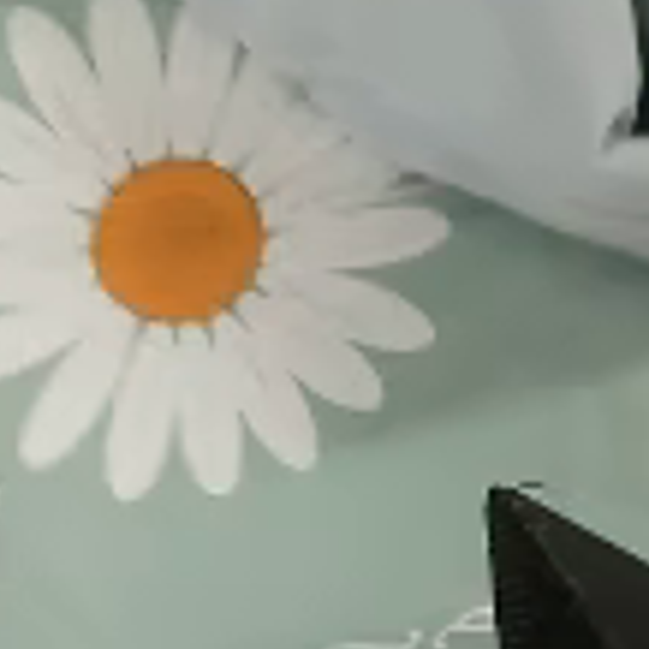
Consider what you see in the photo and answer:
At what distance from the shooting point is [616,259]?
34.0cm

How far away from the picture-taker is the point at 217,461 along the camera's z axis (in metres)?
0.333

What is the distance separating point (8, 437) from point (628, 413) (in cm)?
14.7

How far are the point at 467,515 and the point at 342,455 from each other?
3.5 centimetres

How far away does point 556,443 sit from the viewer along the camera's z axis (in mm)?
348

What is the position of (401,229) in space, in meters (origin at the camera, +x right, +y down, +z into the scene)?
(0.017, -0.022, 0.326)

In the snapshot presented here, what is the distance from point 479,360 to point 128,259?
86 mm

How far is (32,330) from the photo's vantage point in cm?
31.7

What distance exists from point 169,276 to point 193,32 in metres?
0.054

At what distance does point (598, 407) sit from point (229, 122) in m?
0.113

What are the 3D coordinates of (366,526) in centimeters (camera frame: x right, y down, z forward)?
(1.0, 4.9, 34.4)

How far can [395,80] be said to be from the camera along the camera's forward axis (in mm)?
316

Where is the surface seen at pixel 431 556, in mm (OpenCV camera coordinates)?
(26, 56, 349)

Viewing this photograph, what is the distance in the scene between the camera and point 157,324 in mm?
322

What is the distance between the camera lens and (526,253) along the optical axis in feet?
1.094

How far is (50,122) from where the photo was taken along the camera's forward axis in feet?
1.005

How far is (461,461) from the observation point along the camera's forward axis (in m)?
0.344

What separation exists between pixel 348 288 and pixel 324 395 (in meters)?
0.026
